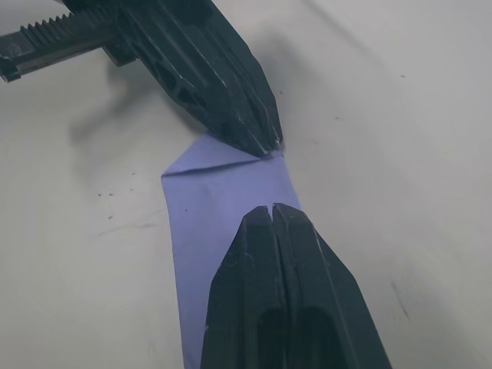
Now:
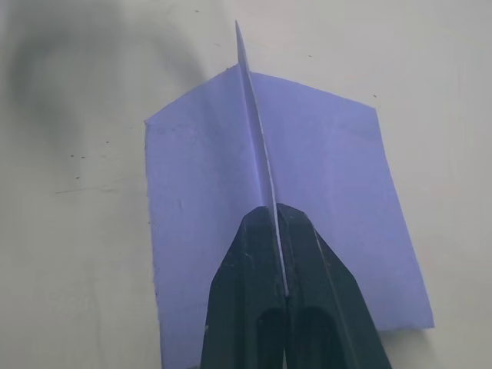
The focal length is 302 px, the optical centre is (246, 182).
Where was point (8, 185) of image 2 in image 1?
[36, 230]
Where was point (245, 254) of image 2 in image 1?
on the gripper
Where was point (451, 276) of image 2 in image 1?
out of view
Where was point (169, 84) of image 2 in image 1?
hidden
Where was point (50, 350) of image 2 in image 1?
out of view
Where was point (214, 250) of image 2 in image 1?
hidden
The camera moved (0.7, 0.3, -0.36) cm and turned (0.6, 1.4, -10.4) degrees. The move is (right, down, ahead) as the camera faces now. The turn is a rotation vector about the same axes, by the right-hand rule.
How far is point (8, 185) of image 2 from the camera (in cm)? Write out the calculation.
Match in image 1: (36, 230)
Lens distortion: small
With the camera's turn undone = (36, 230) rotated by (-0.6, -1.4, 10.4) degrees = (19, 194)
Shift in x = 19 - 8 = 11 px
Pixels from centre = 19 - 246 = -227 px
Depth = (focal length * move right - pixels from centre * move ahead) / shift = (302 * 0.7 - (-227) * (-0.36)) / 11 = (211.4 - 81.72) / 11 = 129.68 / 11 = 11.8 cm
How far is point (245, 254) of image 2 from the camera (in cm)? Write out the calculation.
Match in image 1: it moves with the camera, so can't triangulate
Depth ~ 7.0 cm
